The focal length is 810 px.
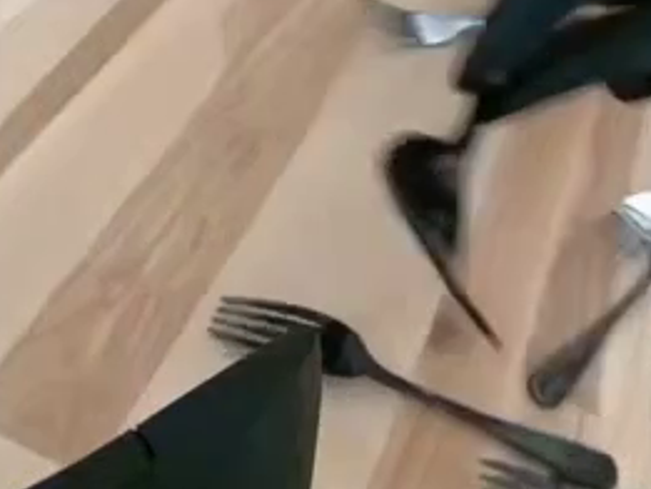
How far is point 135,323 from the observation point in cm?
31.1

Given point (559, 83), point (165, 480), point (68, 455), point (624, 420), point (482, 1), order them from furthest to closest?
point (482, 1) → point (624, 420) → point (68, 455) → point (559, 83) → point (165, 480)

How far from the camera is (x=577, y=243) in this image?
39.4 cm

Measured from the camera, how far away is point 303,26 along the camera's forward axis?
16.44 inches

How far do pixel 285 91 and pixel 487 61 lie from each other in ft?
0.690

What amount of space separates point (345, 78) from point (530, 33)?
22.1 cm

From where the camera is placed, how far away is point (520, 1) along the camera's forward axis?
19.6cm

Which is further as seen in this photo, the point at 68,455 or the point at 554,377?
the point at 554,377

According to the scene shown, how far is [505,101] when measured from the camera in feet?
0.620

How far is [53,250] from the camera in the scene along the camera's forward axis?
0.317m

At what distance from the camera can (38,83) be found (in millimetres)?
353

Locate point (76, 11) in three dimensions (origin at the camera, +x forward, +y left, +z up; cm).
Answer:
(38.0, 11.2, 10.6)

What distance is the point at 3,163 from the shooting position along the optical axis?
1.083ft

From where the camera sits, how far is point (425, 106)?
0.413 metres

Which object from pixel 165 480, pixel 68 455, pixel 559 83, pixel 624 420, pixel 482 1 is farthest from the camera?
pixel 482 1

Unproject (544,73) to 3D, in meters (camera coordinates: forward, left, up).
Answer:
(0.187, -0.052, 0.041)

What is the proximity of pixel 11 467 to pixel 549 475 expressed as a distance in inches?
7.83

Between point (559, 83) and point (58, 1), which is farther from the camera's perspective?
point (58, 1)

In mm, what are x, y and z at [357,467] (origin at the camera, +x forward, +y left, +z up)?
(305, -13, -83)

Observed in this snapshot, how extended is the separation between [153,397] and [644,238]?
26.0cm

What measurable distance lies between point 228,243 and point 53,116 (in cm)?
9.0

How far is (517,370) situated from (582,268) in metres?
0.073

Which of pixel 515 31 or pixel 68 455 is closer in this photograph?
pixel 515 31
